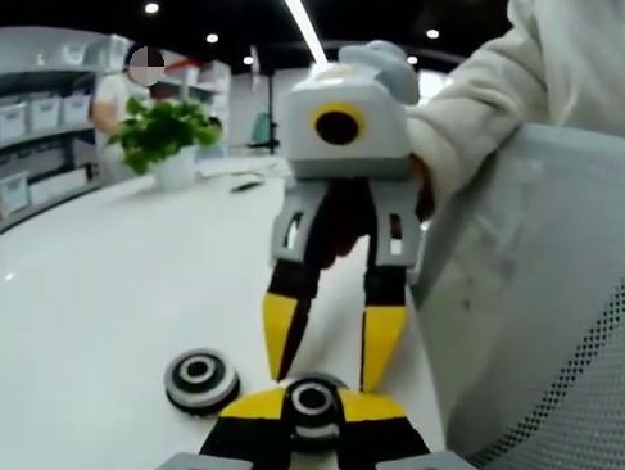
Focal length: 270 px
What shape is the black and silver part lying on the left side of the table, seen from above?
Round, like a disc
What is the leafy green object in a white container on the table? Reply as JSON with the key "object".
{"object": "potted plant"}
Is pixel <506, 385> more than 0.3 m from where the picture was taken?
No
Distance of the wheel near <313, 401> from the lens?
0.115 m
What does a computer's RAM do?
It temporarily holds the data and programs the computer is currently using.
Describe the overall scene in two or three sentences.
A hand-held gripper with yellow and black jaws is being used at a white table, with another pair of yellow and black jaws at the bottom of the view. Two round black and silver parts are on or near the tabletop. In the background are a potted plant, a person and shelves of white bins.
Is pixel <277, 96> nearer than 3 m to the camera or not?
No
